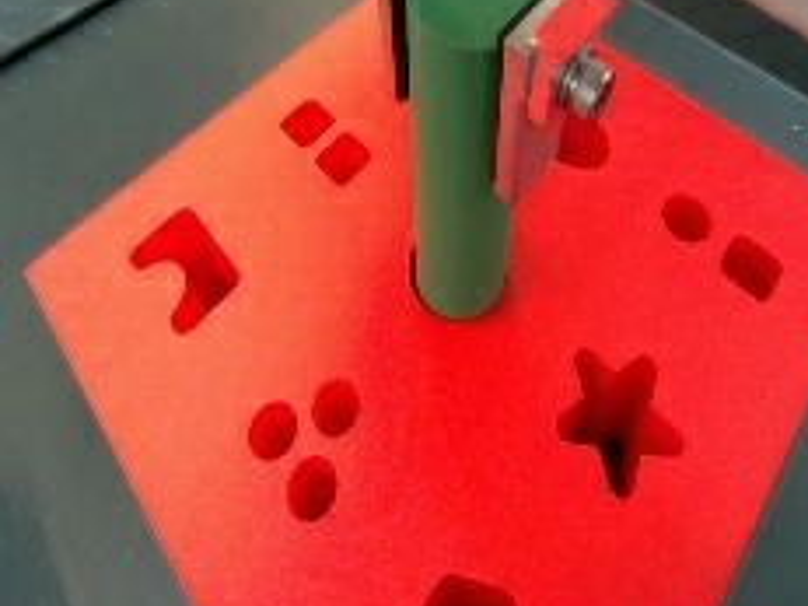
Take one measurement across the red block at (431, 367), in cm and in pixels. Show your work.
True span ≈ 24.4 cm
Edges: (91, 218), (760, 511)
Apparent span = √((760 - 91)² + (511 - 218)²) = 730 px
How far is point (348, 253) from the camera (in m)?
0.201
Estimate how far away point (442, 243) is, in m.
0.160
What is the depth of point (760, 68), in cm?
31.4
